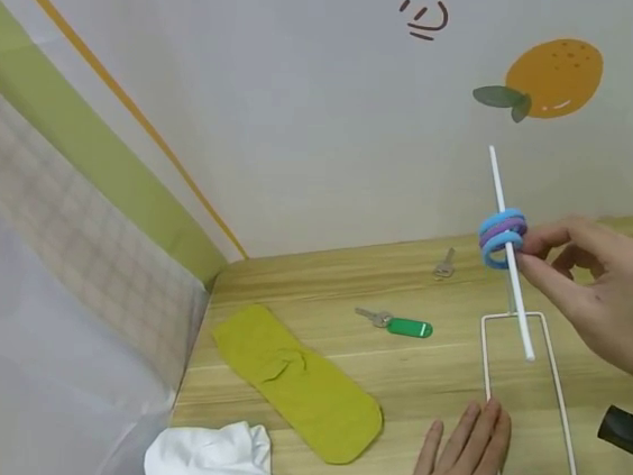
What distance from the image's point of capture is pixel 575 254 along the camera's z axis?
0.36 m

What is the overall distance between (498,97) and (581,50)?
8.9 centimetres

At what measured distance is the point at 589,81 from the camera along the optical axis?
468mm

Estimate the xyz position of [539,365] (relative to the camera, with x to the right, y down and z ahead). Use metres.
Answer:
(0.244, 0.158, 0.553)

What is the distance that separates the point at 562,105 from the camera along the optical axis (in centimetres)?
49.4

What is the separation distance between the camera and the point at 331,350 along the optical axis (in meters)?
0.65

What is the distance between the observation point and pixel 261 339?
2.240 feet

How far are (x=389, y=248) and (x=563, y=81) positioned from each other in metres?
0.36

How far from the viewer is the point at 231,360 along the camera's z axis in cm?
67.6

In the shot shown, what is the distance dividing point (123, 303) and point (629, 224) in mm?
622

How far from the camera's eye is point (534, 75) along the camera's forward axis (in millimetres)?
464

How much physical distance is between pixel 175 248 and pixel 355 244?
0.777 feet

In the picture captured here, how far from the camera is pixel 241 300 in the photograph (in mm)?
746

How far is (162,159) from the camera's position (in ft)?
1.84

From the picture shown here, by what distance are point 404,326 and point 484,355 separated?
0.10m

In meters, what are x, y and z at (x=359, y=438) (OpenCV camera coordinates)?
(0.047, 0.232, 0.562)

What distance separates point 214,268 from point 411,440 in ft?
1.26

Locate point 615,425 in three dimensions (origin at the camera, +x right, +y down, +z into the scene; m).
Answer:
(0.204, 0.145, 0.337)
